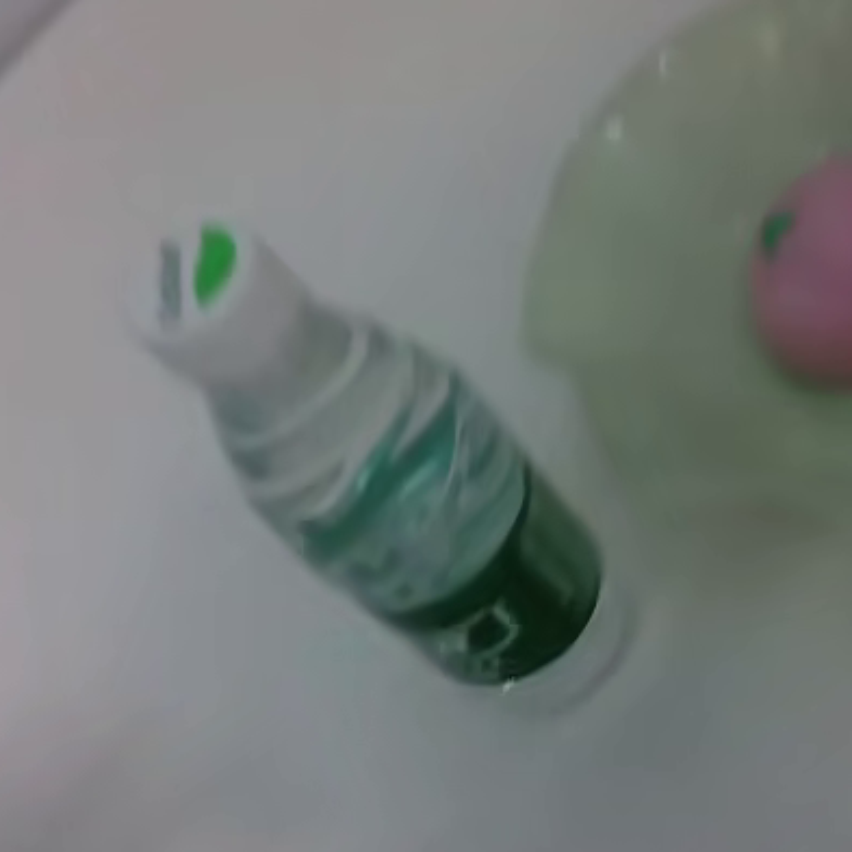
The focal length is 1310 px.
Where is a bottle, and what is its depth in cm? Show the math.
Pixel: (365, 449)
Edges: (293, 549), (463, 379)
Span in pixels = √((463 - 293)² + (549 - 379)²) = 240 px
True span ≈ 5.6 cm
Distance = focal length × true span / span in pixels = 1310 × 5.6 / 240 = 30.6 cm
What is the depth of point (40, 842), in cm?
43.2
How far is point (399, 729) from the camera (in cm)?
40.2
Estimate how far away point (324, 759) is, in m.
0.406
